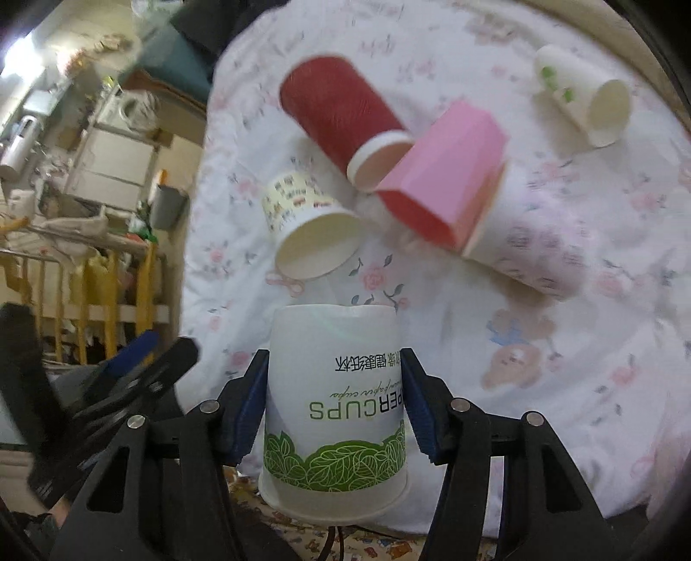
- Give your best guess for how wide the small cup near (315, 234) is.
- 6.0 cm
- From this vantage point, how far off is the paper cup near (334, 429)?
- 7.8 cm
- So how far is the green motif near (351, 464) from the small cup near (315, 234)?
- 14.7 cm
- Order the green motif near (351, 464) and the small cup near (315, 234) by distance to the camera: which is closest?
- the green motif
